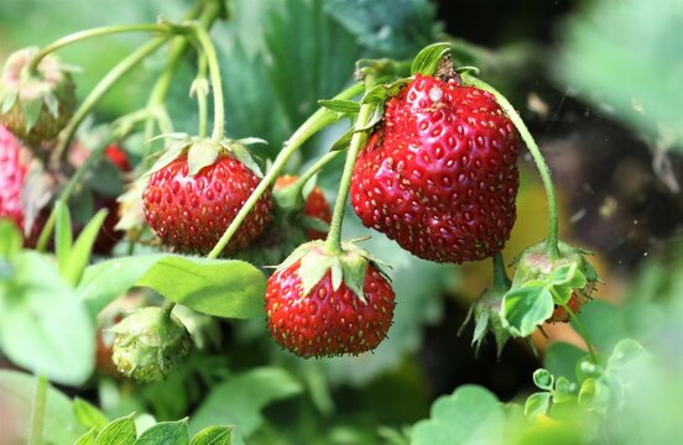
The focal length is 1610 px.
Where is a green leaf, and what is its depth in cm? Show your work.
Pixel: (181, 282)
Opposite edges: (84, 277), (265, 287)
Span in the image = √((265 - 84)² + (287 - 277)²) = 181 px
True span ≈ 3.3 cm
Distance from the camera = focal length · true span / span in the image = 1610 · 3.3 / 181 = 29.4 cm
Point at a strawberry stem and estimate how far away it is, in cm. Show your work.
Pixel: (536, 160)
Opposite edges: (467, 73), (558, 256)
Span in the image = √((558 - 467)² + (256 - 73)²) = 204 px
True span ≈ 3.7 cm
Distance from the camera = focal length · true span / span in the image = 1610 · 3.7 / 204 = 29.2 cm
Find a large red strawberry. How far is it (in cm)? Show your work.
Pixel: (441, 173)
Opposite edges: (438, 79), (443, 260)
Span in the image = √((443 - 438)² + (260 - 79)²) = 181 px
True span ≈ 3.3 cm
Distance from the camera = focal length · true span / span in the image = 1610 · 3.3 / 181 = 29.4 cm
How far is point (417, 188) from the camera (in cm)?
29.5
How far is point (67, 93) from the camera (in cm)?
34.3
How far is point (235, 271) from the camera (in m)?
0.297
